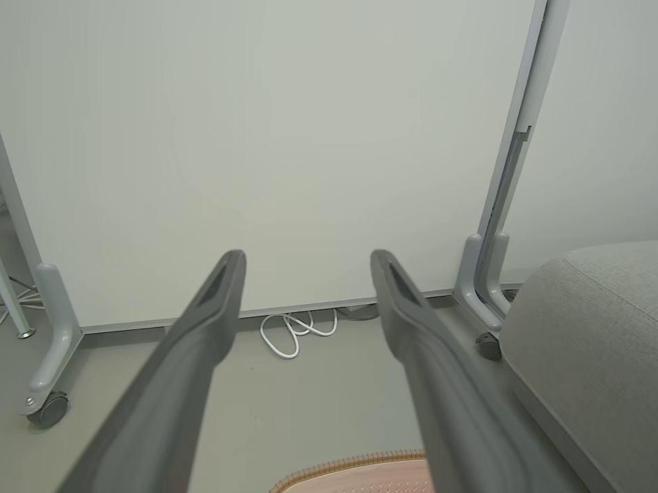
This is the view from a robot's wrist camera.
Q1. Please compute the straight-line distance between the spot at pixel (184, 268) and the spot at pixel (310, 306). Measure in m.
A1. 0.31 meters

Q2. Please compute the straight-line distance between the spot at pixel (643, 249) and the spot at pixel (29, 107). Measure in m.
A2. 1.04 meters

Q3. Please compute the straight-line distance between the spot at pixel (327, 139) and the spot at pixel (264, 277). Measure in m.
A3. 0.34 meters

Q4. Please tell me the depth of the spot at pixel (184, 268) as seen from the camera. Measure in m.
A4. 0.71 meters

